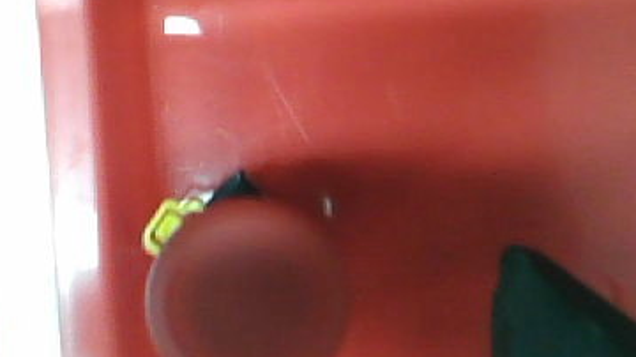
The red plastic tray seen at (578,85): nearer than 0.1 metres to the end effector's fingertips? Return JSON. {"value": false}
